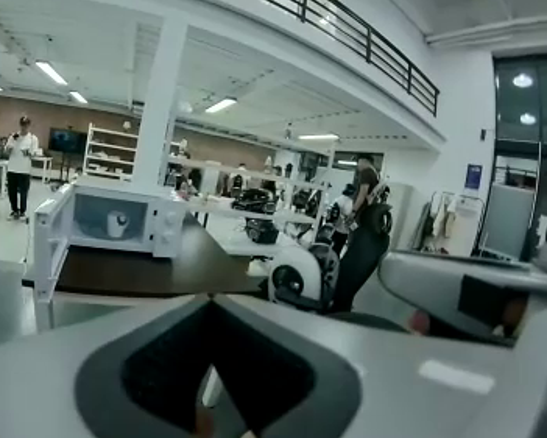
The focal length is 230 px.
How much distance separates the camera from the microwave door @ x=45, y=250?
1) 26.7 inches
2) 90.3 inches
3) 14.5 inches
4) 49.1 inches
3
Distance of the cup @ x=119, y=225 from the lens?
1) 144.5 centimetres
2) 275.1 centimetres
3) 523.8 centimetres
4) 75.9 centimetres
4
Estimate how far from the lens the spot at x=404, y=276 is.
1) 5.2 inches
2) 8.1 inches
1
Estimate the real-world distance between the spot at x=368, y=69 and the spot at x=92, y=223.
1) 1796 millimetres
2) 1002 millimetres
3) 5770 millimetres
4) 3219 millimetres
4
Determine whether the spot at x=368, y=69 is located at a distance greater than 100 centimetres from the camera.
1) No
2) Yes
2
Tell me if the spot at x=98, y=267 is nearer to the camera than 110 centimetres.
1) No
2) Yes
2
